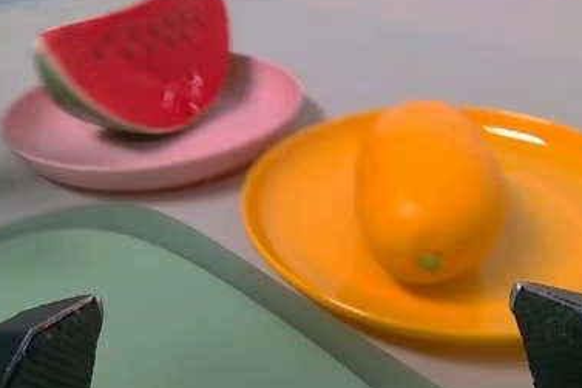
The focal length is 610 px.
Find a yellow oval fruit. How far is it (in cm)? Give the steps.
Location: (428, 184)
Edges: (357, 215), (497, 168)
Size in pixels = sqrt((497 - 357)^2 + (215 - 168)^2) = 148 px
Physical size: about 5.7 cm
Depth = focal length * physical size / size in pixels = 610 * 5.7 / 148 = 23.5 cm
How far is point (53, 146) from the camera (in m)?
0.390
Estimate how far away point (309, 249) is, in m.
0.274
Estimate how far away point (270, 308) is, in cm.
24.9
